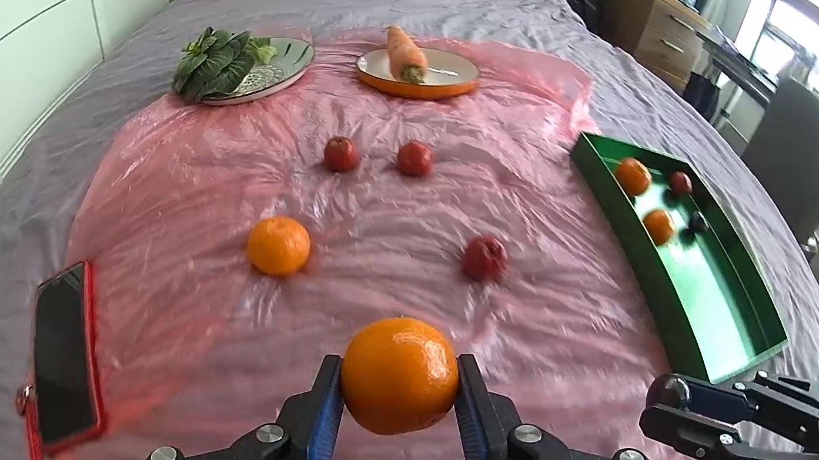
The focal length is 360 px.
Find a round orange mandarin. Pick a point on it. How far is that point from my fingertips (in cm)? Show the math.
Where the fingertips would meet: at (394, 366), depth ~ 13.1 cm
Round orange mandarin: at (400, 375), depth ~ 9.8 cm
Ahead = object depth - fingertip depth = 9.8 - 13.1 = -3.3 cm
Right of the fingertips ~ 0.2 cm
Down from the fingertips ~ -0.6 cm
Total distance = sqrt(ahead**2 + right**2 + down**2) = sqrt((-3.3)**2 + 0.2**2 + (-0.6)**2) = 3.4 cm
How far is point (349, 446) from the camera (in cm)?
18.3
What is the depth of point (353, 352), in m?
0.106
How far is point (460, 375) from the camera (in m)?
0.107
